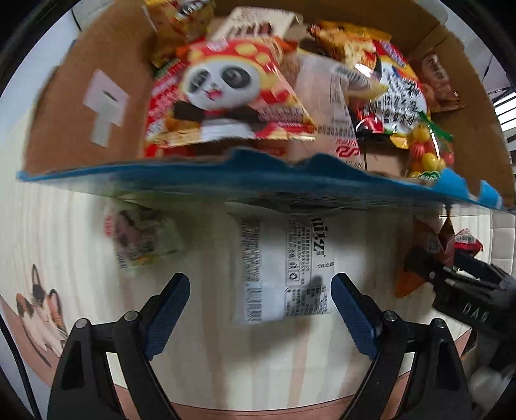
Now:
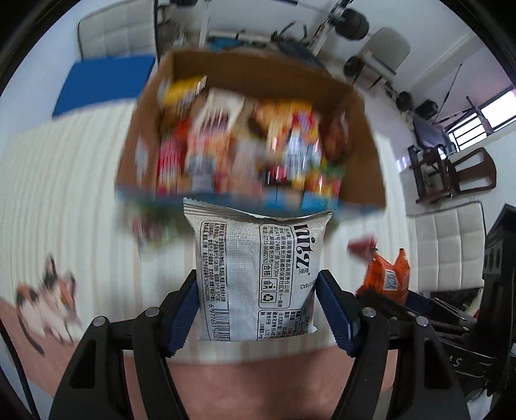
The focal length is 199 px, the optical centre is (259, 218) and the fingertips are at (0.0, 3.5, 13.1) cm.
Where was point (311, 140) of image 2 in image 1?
[408, 77]
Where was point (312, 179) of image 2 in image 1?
[421, 136]
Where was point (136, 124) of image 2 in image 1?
[87, 49]
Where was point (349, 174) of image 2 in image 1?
[458, 142]
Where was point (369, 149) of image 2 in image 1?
[484, 107]
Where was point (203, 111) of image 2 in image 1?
[225, 24]
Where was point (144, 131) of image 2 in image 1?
[114, 61]
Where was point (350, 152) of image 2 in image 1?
[455, 108]
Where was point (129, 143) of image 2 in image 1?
[65, 78]
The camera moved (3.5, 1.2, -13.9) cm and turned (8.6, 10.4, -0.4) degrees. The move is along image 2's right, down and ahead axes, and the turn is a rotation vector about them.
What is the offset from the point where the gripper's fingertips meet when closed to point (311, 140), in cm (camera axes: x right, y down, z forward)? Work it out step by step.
Match in image 1: (408, 77)
Lens distortion: too large to triangulate
Estimated depth ≈ 28.8 cm
Right of the camera ≈ 8.2 cm
Down from the camera ≈ -12.2 cm
Offset = (right, down, depth) - fingertips = (8.2, -12.2, 28.8) - (0.0, 3.5, 13.1) = (8.2, -15.7, 15.7) cm
Between the fingers? no
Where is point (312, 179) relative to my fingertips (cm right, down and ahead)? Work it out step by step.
Match in image 1: (421, 136)
Lens distortion: too large to triangulate
Estimated depth ≈ 28.9 cm
Right of the camera ≈ 8.1 cm
Down from the camera ≈ -5.9 cm
Offset = (right, down, depth) - fingertips = (8.1, -5.9, 28.9) - (0.0, 3.5, 13.1) = (8.1, -9.4, 15.8) cm
Between the fingers? no
